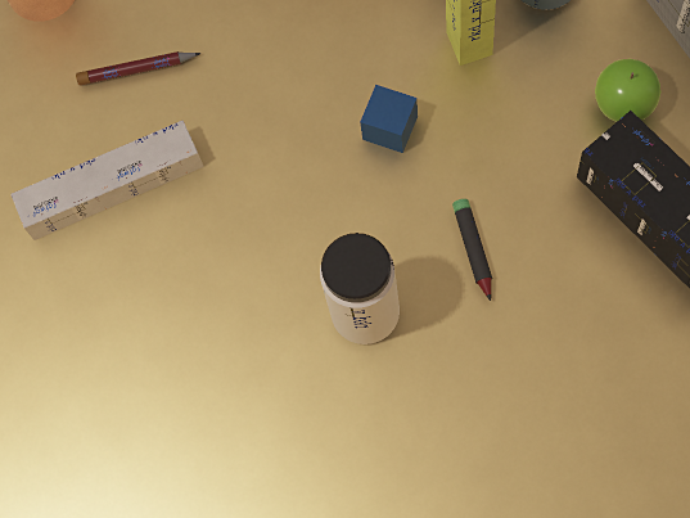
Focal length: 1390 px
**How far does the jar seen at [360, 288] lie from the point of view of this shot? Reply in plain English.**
It's roughly 4.1 feet from the lens.

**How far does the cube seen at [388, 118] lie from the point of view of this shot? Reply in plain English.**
It's roughly 4.6 feet from the lens.

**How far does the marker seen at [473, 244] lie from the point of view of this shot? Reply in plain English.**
It's roughly 4.6 feet from the lens.

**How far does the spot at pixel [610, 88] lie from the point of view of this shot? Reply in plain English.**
It's roughly 4.6 feet from the lens.

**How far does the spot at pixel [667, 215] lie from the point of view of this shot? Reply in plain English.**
It's roughly 4.4 feet from the lens.

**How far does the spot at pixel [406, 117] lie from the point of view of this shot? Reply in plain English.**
It's roughly 4.6 feet from the lens.

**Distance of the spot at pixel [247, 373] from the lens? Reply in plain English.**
Roughly 4.5 feet.

